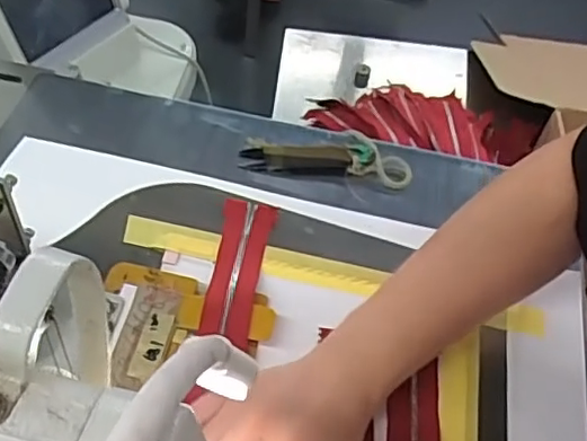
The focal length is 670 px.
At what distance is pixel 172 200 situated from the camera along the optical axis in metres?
0.507

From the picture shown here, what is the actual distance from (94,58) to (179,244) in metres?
0.353

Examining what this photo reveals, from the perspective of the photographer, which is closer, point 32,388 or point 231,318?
point 32,388

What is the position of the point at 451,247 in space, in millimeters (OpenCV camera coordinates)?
(95, 17, 417)

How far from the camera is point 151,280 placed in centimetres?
45.0

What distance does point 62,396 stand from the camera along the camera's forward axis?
0.469 feet

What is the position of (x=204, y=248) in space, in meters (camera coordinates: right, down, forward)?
(-0.064, 0.020, 0.478)

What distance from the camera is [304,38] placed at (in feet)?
3.486

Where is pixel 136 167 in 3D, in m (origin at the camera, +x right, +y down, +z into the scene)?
(-0.122, -0.041, 0.519)

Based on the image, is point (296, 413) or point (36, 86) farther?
point (36, 86)

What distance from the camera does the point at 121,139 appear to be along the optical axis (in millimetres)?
537

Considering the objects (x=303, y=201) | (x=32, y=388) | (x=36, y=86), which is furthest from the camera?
(x=36, y=86)

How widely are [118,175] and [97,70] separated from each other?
284 millimetres

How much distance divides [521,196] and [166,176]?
256mm

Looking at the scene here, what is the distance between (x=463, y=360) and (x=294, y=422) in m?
0.139

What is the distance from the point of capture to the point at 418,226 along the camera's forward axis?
1.674 feet

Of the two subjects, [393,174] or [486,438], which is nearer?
[486,438]

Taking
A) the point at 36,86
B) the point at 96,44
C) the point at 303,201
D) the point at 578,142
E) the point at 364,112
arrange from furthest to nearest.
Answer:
1. the point at 364,112
2. the point at 96,44
3. the point at 36,86
4. the point at 303,201
5. the point at 578,142

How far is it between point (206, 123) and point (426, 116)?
0.405 meters

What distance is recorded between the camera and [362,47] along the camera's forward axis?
3.537 ft

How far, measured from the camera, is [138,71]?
0.787 metres

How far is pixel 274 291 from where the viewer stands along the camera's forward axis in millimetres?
461

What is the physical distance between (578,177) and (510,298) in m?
0.082
